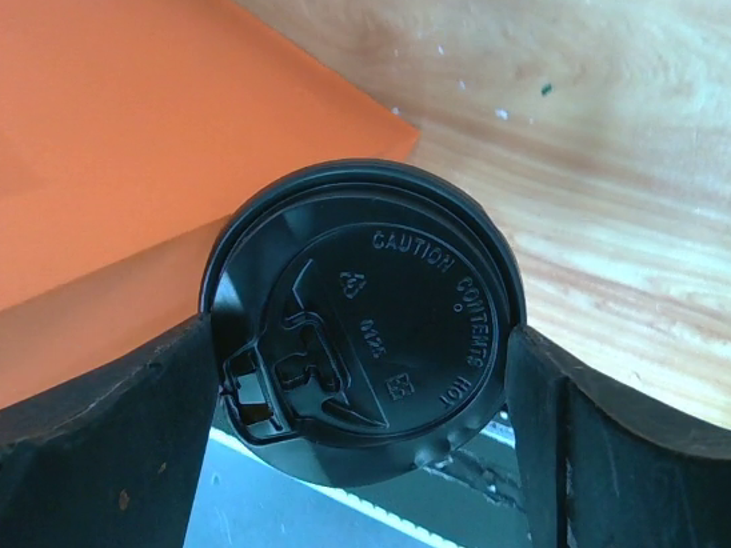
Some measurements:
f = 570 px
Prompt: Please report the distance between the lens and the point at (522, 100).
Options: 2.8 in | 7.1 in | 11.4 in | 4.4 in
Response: 11.4 in

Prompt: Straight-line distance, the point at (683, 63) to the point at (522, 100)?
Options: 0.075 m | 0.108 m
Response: 0.075 m

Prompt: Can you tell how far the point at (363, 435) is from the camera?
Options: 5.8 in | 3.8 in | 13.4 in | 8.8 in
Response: 5.8 in

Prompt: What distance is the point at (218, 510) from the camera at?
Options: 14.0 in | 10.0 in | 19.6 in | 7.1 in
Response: 19.6 in

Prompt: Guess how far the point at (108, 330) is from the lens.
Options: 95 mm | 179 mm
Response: 179 mm

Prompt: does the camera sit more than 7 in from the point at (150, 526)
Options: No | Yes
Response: No

